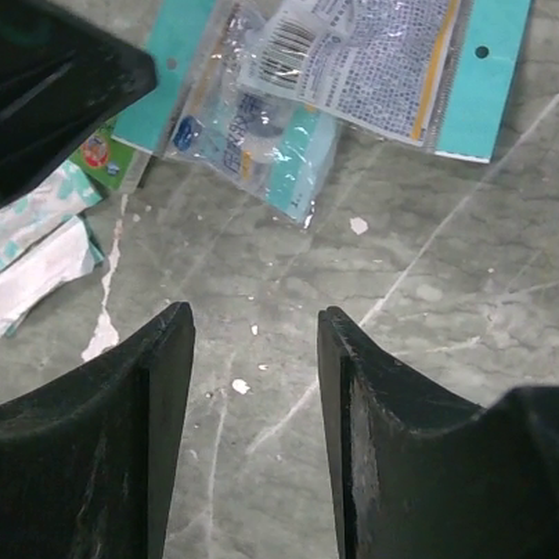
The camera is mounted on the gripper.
[request] Is the target, the green packet, left or right of where the fingers are? Reply in plain English.
[reply] Relative to my fingers, the green packet is on my left.
[request] How much more forward travel do the fingers need to be level with the green packet? Reply in plain English.
[reply] Projected onto the approach axis, the distance from the fingertips to the green packet comes to 10.5 cm.
